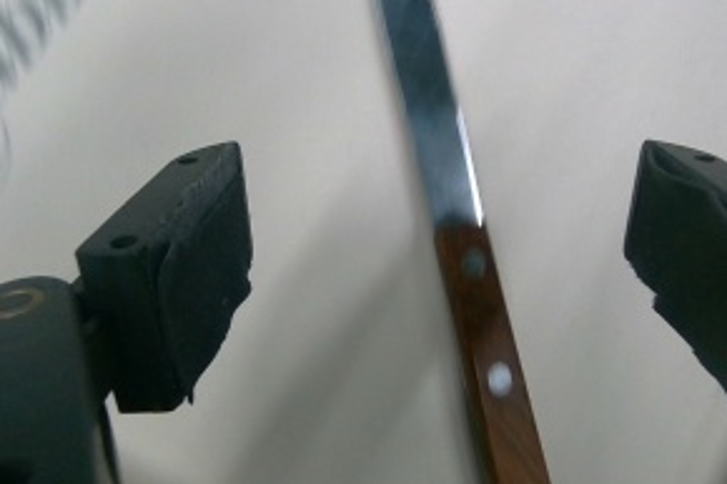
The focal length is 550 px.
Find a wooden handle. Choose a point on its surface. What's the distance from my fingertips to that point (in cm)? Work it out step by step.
Where the fingertips would meet: at (452, 210), depth ≈ 11.2 cm
Wooden handle: at (497, 394), depth ≈ 13.3 cm
Ahead = object depth - fingertip depth = 13.3 - 11.2 = 2.1 cm
Right of the fingertips ≈ 1.3 cm
Down from the fingertips ≈ 4.5 cm
Distance = √(ahead² + right² + down²) = √(2.1² + 1.3² + 4.5²) = 5.1 cm
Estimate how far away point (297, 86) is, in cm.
13.8
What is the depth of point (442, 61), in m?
0.146
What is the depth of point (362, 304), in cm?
13.4
